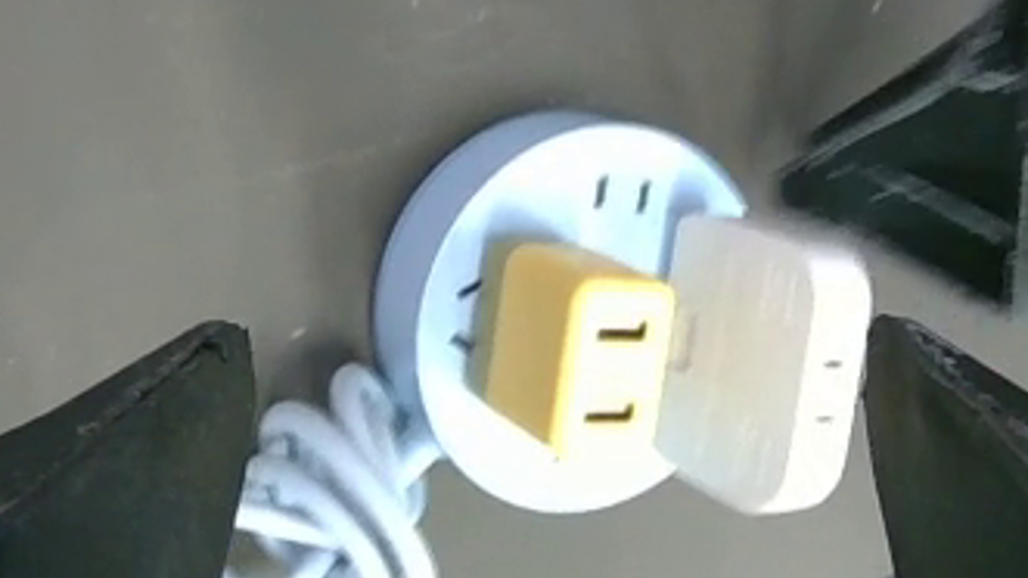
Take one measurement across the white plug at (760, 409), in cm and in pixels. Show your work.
Actual span ≈ 6.7 cm
Opposite edges: (753, 512), (775, 220)
Span in pixels = √((775 − 753)² + (512 − 220)²) = 293 px
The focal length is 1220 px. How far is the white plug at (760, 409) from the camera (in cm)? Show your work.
Depth = focal length × actual span / span in pixels = 1220 × 6.7 / 293 = 27.9 cm
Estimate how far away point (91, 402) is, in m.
0.113
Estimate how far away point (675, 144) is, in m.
0.308
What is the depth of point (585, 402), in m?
0.255
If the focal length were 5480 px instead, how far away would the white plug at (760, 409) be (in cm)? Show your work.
Depth = focal length × actual span / span in pixels = 5480 × 6.7 / 293 = 125.3 cm
